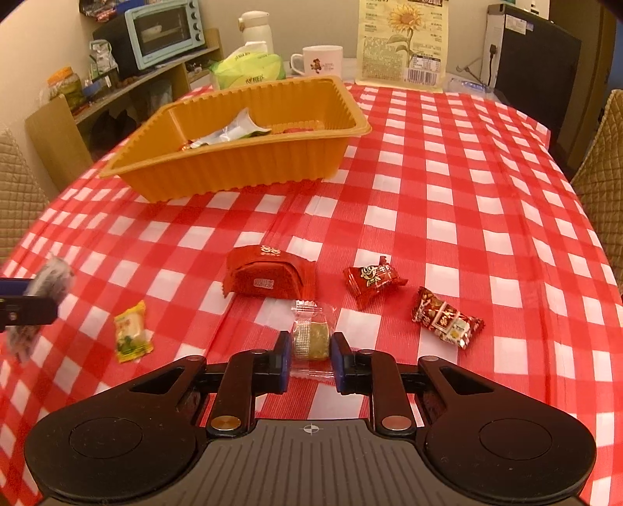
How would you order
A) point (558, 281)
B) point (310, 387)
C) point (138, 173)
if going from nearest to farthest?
point (310, 387) < point (558, 281) < point (138, 173)

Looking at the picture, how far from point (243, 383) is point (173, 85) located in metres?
1.396

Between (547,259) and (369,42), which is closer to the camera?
(547,259)

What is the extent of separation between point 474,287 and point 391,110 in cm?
35.0

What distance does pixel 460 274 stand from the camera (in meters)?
0.207

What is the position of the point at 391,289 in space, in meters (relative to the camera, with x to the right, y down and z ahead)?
(0.057, 0.015, 0.201)

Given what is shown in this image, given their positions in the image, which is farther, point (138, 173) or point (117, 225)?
point (117, 225)

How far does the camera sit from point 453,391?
0.215 ft

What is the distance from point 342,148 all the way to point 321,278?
0.128 meters

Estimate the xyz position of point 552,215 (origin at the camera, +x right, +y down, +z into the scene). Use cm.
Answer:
(28.1, -6.2, 24.7)

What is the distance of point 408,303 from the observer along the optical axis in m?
0.195

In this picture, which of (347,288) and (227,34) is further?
(227,34)

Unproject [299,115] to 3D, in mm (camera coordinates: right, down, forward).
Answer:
(-17, -224, 383)

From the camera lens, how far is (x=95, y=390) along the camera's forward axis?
0.162 meters

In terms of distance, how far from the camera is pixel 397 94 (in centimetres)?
47.5

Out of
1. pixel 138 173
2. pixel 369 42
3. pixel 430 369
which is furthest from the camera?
pixel 369 42

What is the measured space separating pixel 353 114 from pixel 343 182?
72mm

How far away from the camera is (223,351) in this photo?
0.590 ft

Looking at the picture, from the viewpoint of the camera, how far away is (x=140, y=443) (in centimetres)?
4.4

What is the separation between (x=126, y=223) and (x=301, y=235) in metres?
0.206

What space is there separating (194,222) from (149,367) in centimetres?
14.8

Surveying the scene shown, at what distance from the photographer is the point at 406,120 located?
390mm

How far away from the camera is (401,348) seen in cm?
17.5
